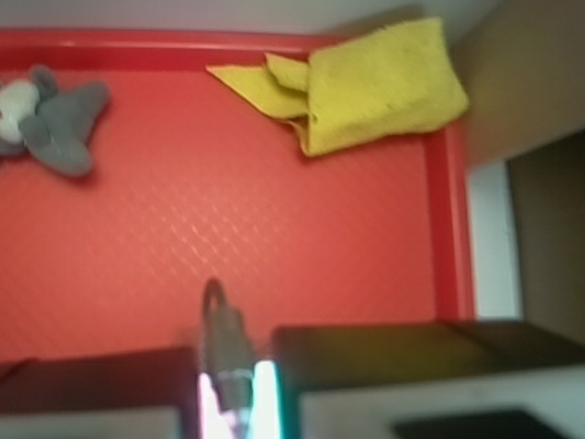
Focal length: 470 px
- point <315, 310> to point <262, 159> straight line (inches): 3.7
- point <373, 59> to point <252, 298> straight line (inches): 5.7
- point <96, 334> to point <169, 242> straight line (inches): 2.5
